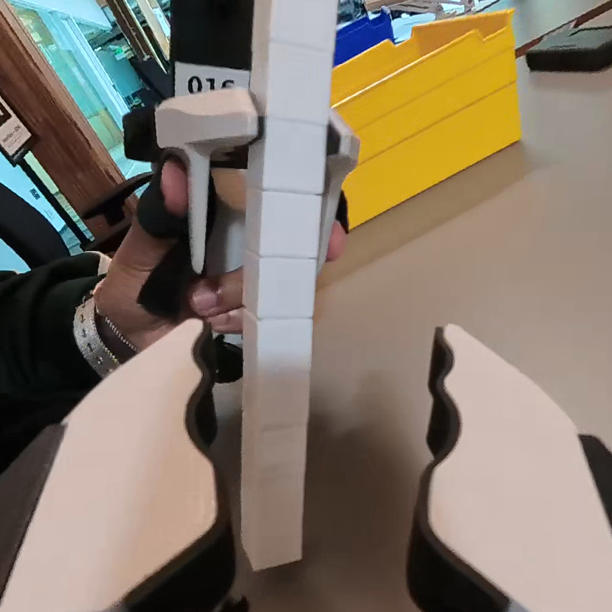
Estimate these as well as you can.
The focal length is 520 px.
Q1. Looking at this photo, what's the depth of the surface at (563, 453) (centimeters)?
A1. Estimated at 8.4 cm.

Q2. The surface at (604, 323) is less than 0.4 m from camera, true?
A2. Yes

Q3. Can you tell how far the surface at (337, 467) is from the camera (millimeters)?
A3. Roughly 242 mm.

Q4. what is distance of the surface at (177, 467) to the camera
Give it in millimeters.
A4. Approximately 82 mm.

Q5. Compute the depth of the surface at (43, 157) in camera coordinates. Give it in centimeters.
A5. It's 175.9 cm away.

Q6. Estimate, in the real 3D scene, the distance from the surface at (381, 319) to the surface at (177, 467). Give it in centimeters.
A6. That's roughly 26.2 cm.

